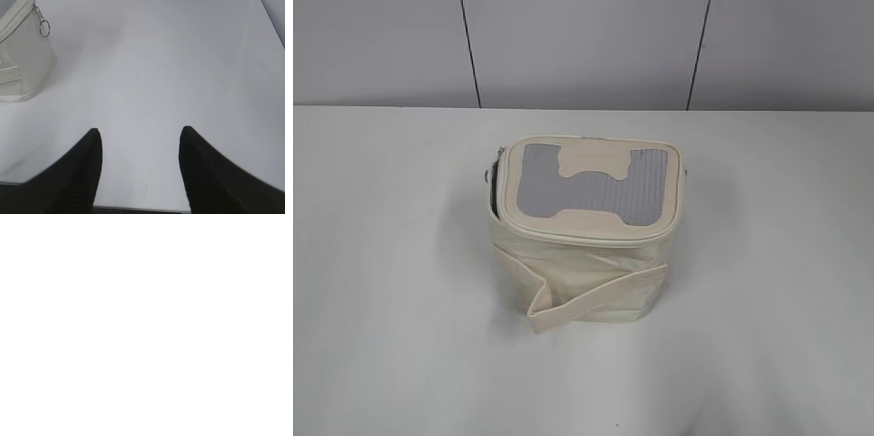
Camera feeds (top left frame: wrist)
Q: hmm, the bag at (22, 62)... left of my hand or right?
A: left
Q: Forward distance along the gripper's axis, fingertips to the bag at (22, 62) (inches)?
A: approx. 10.2 inches
